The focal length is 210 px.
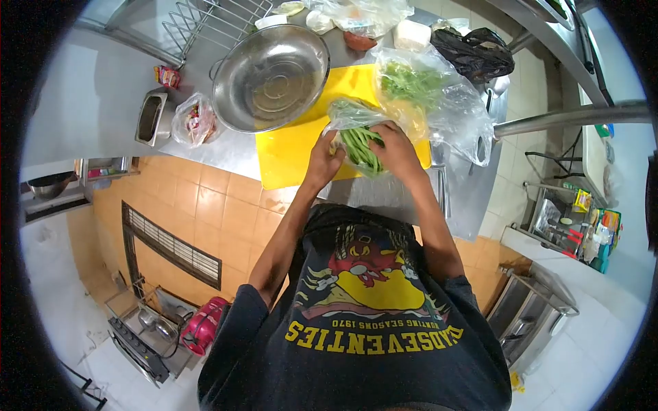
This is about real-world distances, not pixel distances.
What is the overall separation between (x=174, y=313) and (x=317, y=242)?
2.58 metres

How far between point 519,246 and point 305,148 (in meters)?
1.64

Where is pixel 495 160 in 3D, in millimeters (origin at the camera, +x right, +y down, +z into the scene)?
(459, -133, 492)

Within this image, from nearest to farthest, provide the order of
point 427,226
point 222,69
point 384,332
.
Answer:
point 384,332 → point 427,226 → point 222,69

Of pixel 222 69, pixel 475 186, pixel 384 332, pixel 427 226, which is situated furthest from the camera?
pixel 475 186

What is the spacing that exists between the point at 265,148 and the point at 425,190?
40.1 centimetres

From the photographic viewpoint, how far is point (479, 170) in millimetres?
499

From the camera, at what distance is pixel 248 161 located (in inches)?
21.11

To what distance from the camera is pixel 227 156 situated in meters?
0.54

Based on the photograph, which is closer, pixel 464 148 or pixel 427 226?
pixel 427 226

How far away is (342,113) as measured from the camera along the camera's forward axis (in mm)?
417

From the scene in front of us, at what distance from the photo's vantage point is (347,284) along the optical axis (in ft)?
0.96

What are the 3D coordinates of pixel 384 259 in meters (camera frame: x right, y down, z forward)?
(0.077, 0.098, 0.365)

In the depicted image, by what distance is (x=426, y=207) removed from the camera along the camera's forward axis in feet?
1.16

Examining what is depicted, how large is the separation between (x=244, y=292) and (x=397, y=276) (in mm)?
244

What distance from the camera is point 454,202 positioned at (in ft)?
1.71

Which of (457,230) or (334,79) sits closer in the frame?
(334,79)

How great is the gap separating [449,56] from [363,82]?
25.0 centimetres

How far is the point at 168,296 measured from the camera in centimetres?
163.5

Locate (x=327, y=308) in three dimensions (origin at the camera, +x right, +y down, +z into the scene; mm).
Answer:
(-17, 128, 240)

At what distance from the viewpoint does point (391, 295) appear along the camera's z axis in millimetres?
270

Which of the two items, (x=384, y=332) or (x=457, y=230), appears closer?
(x=384, y=332)

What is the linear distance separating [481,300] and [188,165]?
110.47 inches
